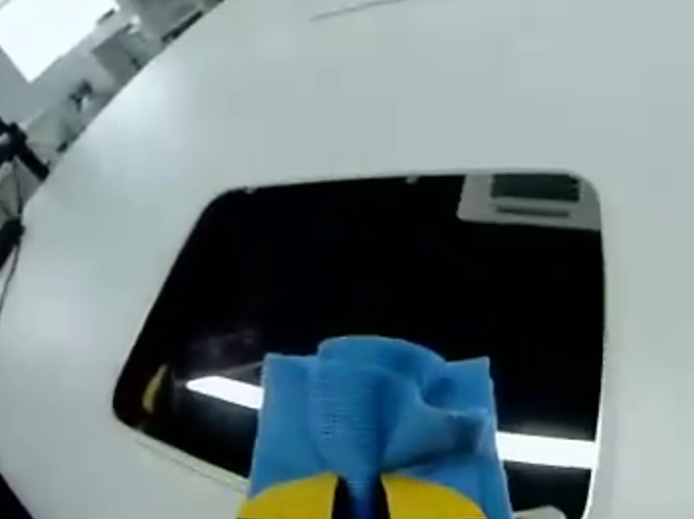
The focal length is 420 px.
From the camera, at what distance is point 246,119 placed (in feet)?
1.114

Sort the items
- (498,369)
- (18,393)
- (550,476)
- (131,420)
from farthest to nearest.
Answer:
(18,393), (131,420), (498,369), (550,476)

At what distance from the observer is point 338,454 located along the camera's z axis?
0.330 ft

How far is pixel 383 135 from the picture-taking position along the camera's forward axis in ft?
0.817

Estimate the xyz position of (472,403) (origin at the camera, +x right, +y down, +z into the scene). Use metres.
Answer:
(0.035, 0.039, 0.107)

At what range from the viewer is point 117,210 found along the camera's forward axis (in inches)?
13.45

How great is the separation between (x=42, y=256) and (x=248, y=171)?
0.289m

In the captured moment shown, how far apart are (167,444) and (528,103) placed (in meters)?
0.267

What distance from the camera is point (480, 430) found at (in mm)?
99

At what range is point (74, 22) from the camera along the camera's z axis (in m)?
3.692

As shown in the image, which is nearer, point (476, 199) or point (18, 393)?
point (476, 199)

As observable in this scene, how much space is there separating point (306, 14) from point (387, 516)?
0.578m

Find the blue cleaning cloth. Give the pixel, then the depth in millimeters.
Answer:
(375, 424), 101 millimeters

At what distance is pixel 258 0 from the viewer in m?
0.711

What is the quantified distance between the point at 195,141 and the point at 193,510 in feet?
1.020

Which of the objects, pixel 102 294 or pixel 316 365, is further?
pixel 102 294

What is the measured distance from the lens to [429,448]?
9.8 centimetres

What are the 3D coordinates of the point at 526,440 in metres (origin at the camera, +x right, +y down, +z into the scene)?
(0.058, 0.057, 0.116)

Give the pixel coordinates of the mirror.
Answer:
[375,300]
